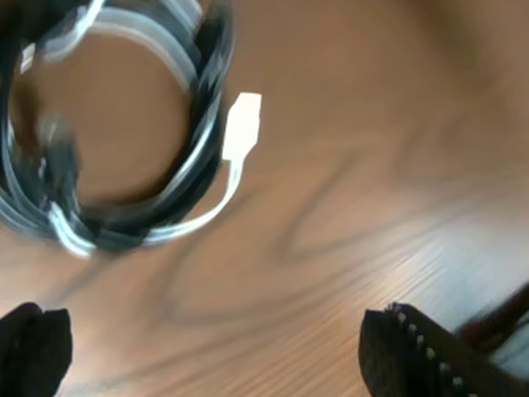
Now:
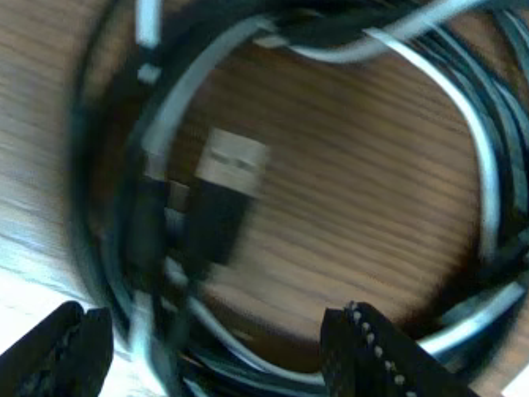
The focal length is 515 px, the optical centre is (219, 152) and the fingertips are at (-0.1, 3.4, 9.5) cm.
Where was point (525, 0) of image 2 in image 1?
out of view
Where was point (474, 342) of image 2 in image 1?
[205, 150]
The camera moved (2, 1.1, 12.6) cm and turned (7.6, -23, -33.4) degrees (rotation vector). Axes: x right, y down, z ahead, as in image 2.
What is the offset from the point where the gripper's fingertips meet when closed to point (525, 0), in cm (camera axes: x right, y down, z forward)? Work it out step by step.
Same point in image 1: out of view, so can't triangulate
Depth by eye ~ 16.1 cm
Right of the camera = (x - centre x) * depth / focal length = (525 - 219) * 16.1 / 515 = 9.6 cm
Down from the camera = (y - centre y) * depth / focal length = (0 - 152) * 16.1 / 515 = -4.8 cm
From the fingertips = (right, down, depth) - fingertips = (9.6, -4.8, 16.1) - (-0.1, 3.4, 9.5) = (9.7, -8.2, 6.6) cm
Would the fingertips close on that exact spot? no
